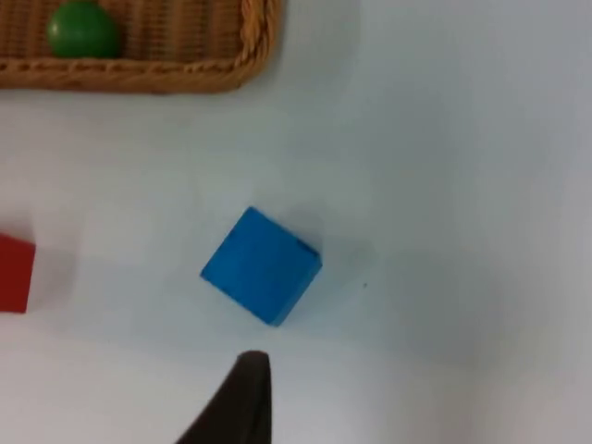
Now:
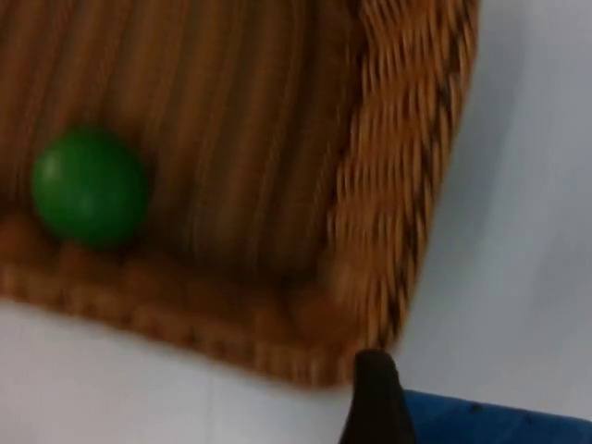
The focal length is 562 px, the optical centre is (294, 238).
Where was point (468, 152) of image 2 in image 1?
out of view
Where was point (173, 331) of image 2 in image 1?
[132, 71]
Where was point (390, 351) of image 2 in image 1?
[268, 47]
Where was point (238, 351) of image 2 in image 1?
[173, 73]
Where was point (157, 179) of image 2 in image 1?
[128, 34]
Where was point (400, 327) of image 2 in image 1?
[271, 32]
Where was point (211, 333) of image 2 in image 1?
[155, 67]
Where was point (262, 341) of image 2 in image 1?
[187, 65]
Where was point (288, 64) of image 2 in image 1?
out of view
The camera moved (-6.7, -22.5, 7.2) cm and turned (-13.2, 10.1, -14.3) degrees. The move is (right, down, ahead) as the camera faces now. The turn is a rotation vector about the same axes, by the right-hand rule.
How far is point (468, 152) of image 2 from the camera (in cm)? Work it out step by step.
Match in image 1: out of view, so can't triangulate
Estimated depth ≈ 28.0 cm
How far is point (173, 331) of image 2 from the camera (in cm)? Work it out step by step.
Match in image 1: (132, 71)
Lens distortion: small
Without the rotation = (132, 71) rotated by (13.2, -10.1, 14.3) degrees = (66, -157)
Disparity in y = -157 − 331 = -488 px
Pixels from centre = -157 − 238 = -395 px
Depth = (focal length × move down − pixels from centre × move ahead) ÷ disparity = (562 × (-22.5) − (-395) × 7.2) ÷ (-488) = (-12645 − (-2844)) ÷ (-488) = -9801 ÷ (-488) = 20.1 cm
